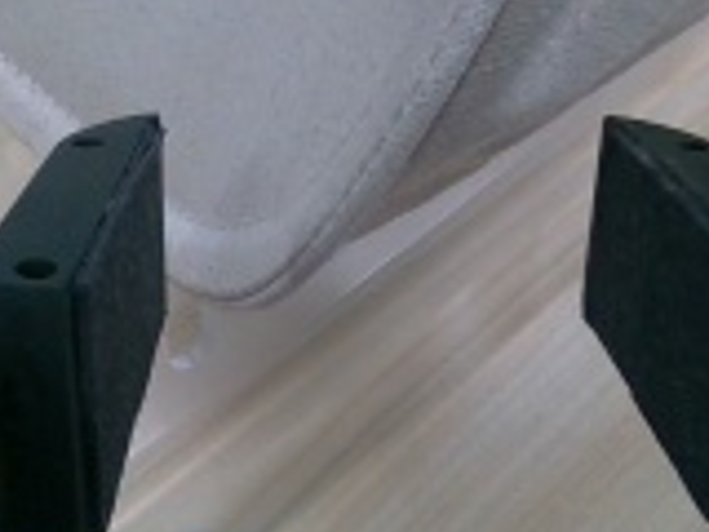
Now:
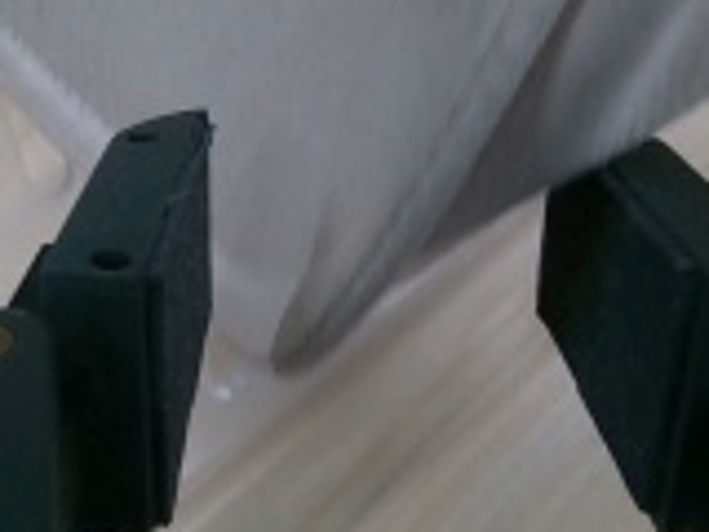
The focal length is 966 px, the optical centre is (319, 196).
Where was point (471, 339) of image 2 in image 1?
[430, 323]
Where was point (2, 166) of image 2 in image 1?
out of view
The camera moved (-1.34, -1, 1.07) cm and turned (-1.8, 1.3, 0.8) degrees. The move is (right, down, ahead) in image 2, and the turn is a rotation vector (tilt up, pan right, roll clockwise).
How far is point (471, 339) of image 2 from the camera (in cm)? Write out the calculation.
In image 1: (430, 323)
Lens distortion: small
Without the rotation = (430, 323) rotated by (1.8, -1.3, -0.8) degrees = (409, 291)
Shift in x = 409 − 471 = -62 px
Pixels from centre = 409 − 319 = 90 px
Depth = (focal length × move right − pixels from centre × move ahead) / shift = (966 × (-1.34) − 90 × 1.07) / (-62) = (-1294.44 − 96.3) / (-62) = -1390.74 / (-62) = 22.4 cm
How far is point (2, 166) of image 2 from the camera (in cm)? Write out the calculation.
In image 1: out of view, so can't triangulate
Depth ≈ 19.7 cm
